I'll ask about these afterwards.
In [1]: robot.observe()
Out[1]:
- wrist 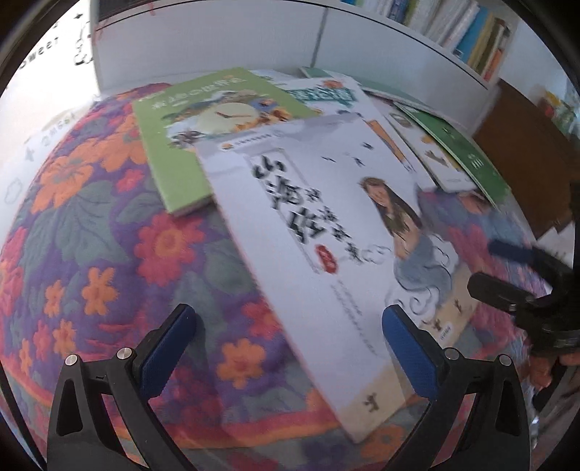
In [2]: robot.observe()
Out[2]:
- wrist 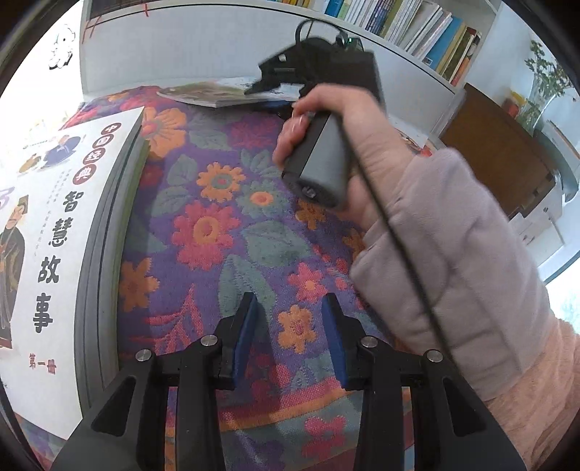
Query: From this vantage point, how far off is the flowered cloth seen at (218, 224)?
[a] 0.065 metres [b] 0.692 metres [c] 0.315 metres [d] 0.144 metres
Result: d
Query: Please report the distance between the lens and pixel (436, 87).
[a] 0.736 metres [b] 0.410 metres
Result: b
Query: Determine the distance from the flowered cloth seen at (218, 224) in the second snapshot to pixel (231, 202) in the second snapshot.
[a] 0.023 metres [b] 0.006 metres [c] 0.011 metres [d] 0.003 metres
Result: a
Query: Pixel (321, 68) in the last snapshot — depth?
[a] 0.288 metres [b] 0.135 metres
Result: b
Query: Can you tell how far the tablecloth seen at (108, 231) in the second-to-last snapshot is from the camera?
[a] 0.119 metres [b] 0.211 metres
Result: a
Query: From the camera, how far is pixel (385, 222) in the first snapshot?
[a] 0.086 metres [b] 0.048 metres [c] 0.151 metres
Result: c
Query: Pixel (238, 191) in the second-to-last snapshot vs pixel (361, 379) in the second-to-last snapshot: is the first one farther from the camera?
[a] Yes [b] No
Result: a
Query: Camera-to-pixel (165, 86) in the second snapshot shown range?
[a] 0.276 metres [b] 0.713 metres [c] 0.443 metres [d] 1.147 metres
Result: a
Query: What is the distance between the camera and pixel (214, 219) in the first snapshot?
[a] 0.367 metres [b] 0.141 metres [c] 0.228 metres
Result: b
